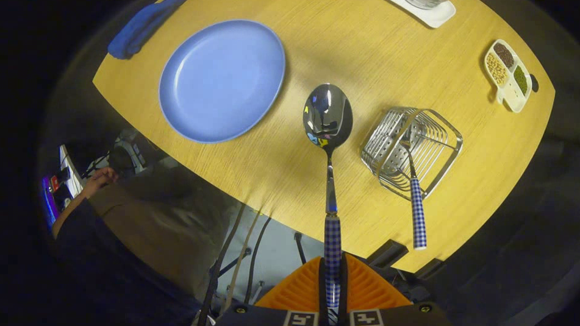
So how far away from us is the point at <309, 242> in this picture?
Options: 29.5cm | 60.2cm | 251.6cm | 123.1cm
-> 123.1cm
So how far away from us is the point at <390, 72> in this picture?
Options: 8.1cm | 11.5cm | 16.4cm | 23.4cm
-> 23.4cm
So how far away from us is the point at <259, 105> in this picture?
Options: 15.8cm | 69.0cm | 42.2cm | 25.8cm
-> 25.8cm
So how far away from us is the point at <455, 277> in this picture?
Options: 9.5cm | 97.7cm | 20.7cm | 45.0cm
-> 45.0cm
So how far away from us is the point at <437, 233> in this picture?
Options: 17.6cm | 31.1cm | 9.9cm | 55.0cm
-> 31.1cm
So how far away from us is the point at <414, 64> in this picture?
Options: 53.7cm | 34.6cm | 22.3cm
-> 22.3cm
